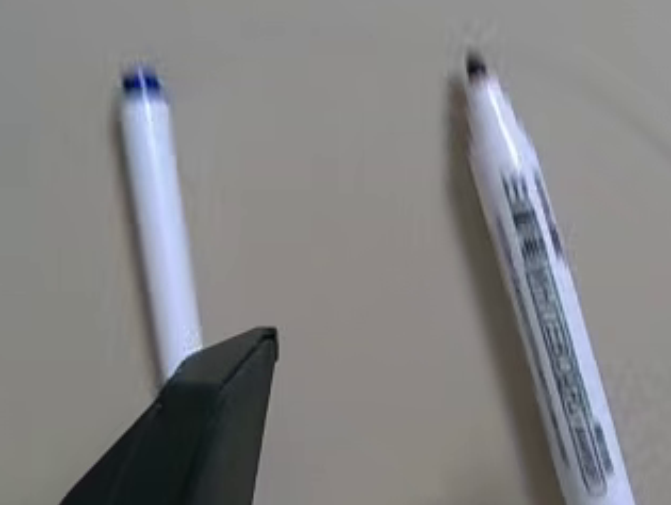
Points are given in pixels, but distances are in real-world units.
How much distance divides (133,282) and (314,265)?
3.9cm

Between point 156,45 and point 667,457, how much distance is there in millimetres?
143

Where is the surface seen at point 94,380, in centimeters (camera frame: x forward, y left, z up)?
(18.8, 5.2, -2.8)

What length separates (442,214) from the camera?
18.3 centimetres

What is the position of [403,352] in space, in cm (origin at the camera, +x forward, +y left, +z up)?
(18.2, -1.5, -2.2)

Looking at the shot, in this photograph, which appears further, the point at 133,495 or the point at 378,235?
the point at 378,235

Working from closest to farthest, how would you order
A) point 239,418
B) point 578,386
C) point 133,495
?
point 133,495
point 239,418
point 578,386

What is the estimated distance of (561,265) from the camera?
16.8 centimetres

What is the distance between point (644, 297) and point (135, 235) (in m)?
0.11

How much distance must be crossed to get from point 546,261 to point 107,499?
10.6 cm

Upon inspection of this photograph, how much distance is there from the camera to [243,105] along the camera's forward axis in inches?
7.38

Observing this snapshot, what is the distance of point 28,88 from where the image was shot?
0.19 metres

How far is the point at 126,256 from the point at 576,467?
0.11 meters

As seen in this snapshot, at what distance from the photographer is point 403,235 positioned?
0.18 metres

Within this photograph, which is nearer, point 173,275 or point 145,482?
point 145,482

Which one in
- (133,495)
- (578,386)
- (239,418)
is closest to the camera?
(133,495)

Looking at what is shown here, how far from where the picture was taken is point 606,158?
180mm

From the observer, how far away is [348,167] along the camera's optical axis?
18.5 cm

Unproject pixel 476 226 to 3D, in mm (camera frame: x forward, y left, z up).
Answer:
(182, -31, 5)

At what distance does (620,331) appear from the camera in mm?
178

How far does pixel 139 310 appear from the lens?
18.8 centimetres

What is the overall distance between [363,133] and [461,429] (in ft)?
0.22
